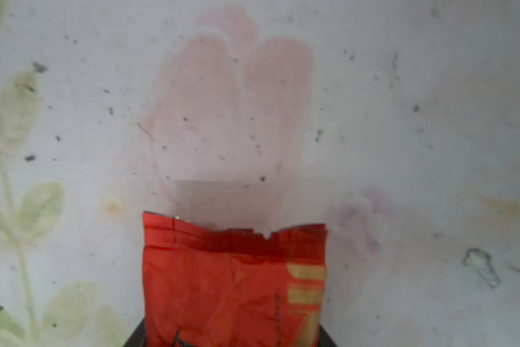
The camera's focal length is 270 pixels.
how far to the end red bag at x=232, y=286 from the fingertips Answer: 1.3 inches, roughly.
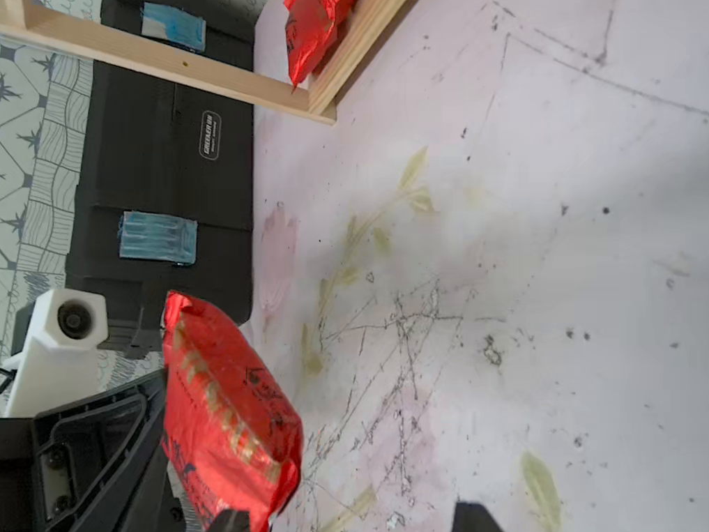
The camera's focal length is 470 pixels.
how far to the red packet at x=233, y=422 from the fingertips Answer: 2.6 inches, roughly.
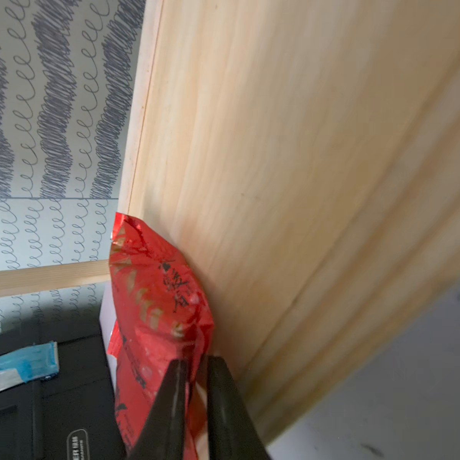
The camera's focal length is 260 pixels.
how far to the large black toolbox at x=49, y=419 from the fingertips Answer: 12.9 inches, roughly.
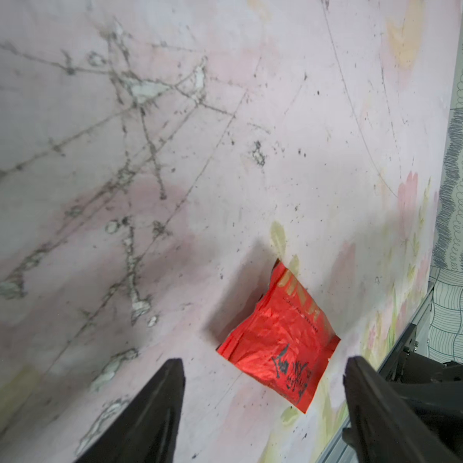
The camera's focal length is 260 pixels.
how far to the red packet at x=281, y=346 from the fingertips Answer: 2.0 inches, roughly.
